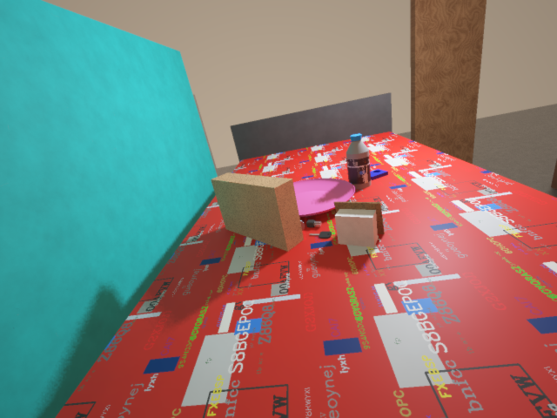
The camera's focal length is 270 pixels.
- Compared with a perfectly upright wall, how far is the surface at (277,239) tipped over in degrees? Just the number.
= 0
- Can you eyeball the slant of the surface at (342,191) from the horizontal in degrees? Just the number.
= 20
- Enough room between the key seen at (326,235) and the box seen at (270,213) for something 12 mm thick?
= Yes.
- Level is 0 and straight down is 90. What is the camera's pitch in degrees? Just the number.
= 23
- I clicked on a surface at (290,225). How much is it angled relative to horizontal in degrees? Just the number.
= 90
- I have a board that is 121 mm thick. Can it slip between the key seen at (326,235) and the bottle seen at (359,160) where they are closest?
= Yes.
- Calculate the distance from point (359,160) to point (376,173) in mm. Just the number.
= 124
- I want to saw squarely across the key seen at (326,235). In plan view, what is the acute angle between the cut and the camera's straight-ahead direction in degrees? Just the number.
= 21
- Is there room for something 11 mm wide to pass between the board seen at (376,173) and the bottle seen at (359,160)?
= Yes.
